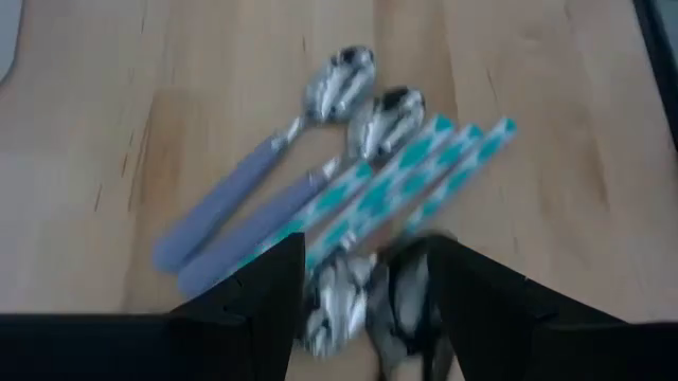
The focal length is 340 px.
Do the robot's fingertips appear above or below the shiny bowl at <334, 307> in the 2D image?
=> Above.
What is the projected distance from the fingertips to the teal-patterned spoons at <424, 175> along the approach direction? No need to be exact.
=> About 9 cm.
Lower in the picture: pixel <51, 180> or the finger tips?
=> The finger tips.
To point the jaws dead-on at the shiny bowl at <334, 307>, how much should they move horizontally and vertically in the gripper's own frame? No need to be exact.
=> Left by 1 cm / down by 5 cm.
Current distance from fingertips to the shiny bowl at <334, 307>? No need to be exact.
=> About 6 cm.
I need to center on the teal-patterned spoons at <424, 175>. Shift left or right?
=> Right.
